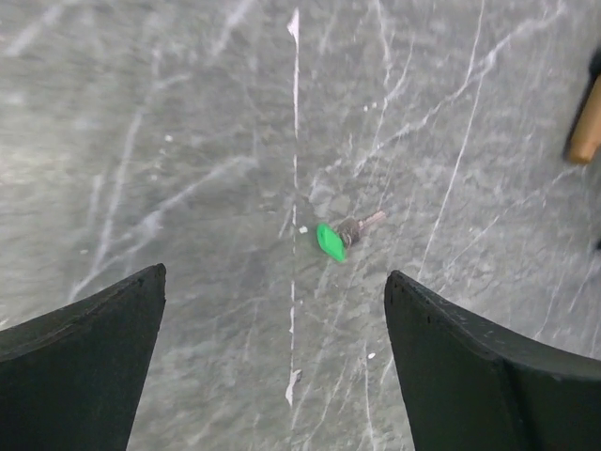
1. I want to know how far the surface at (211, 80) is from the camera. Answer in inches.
roughly 11.6 inches
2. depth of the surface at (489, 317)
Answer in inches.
roughly 18.1 inches
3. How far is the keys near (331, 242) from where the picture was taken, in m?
roughly 0.336 metres
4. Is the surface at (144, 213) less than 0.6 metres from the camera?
yes
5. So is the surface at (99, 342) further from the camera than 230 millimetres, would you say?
no
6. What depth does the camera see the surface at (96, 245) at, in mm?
roughly 266 millimetres
